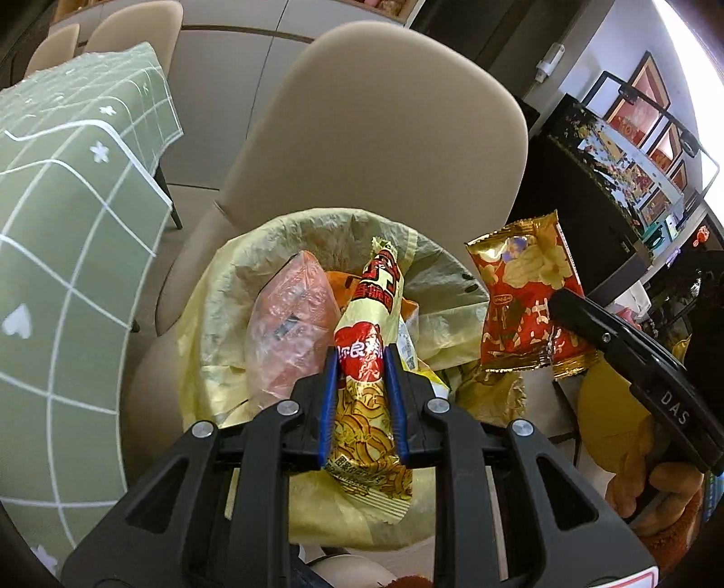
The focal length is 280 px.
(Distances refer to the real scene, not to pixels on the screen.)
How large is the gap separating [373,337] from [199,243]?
38.6cm

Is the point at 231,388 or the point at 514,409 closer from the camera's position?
the point at 231,388

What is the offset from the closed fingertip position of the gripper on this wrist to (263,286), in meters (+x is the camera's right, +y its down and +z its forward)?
(-0.055, -0.036, 0.023)

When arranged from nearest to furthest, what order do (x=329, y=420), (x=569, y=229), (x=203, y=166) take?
(x=329, y=420)
(x=203, y=166)
(x=569, y=229)

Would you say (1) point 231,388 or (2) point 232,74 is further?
(2) point 232,74

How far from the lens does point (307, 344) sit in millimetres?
125

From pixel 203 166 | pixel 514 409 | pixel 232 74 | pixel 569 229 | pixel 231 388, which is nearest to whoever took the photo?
pixel 231 388

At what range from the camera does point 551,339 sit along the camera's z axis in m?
0.126

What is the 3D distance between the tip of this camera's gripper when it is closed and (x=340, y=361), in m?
0.024

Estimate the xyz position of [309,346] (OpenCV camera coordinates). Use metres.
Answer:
(-0.023, 0.026, 0.125)

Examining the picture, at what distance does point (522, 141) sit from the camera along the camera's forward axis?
328mm

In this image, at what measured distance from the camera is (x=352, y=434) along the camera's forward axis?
0.092 m

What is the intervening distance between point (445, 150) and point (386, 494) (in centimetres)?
39.4

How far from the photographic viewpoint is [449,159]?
0.352m

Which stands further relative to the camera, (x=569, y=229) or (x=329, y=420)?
(x=569, y=229)

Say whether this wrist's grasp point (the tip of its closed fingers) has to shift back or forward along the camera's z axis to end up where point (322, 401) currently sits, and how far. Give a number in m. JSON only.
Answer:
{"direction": "back", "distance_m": 0.046}

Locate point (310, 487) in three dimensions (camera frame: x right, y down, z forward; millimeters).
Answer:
(-19, 77, 87)

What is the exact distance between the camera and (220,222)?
39.3cm

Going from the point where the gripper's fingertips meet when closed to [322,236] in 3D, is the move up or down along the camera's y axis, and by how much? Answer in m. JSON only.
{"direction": "up", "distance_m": 0.071}

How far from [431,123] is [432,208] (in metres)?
0.128

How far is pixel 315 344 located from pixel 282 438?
0.061 m

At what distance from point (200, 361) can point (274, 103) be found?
36.3 cm

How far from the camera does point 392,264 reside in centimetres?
14.4

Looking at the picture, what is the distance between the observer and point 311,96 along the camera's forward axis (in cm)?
30.6

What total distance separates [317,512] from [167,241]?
1.119 meters

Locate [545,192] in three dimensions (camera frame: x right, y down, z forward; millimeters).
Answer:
(1101, -571, 1312)

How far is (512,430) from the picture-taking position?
0.061m
